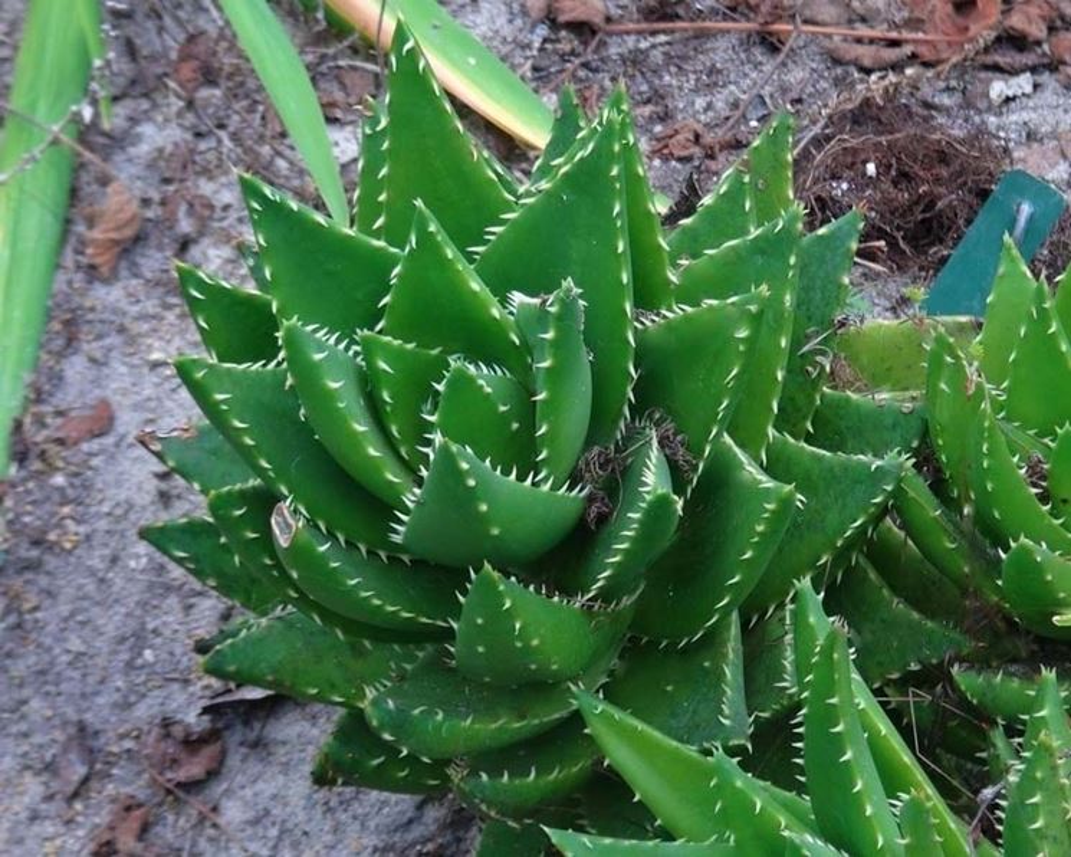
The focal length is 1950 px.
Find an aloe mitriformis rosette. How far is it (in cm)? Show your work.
Location: (512, 447)
Opposite edges: (293, 695), (788, 125)
Size in pixels = √((788 - 293)² + (695 - 125)²) = 755 px
Actual size ≈ 25.3 cm
Depth = focal length · actual size / size in pixels = 1950 · 25.3 / 755 = 65.3 cm
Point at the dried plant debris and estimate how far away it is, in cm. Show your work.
Location: (899, 180)
Opposite edges: (801, 157), (985, 199)
Size in pixels = √((985 - 801)² + (199 - 157)²) = 189 px
Actual size ≈ 9.9 cm
Depth = focal length · actual size / size in pixels = 1950 · 9.9 / 189 = 102.1 cm
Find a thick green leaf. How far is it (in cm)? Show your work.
Location: (580, 260)
Opposite edges: (574, 151), (605, 442)
Size in pixels = √((605 - 574)² + (442 - 151)²) = 293 px
Actual size ≈ 9.6 cm
Depth = focal length · actual size / size in pixels = 1950 · 9.6 / 293 = 63.9 cm
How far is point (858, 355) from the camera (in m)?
0.769
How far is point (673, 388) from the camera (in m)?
0.653
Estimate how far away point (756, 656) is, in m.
0.690
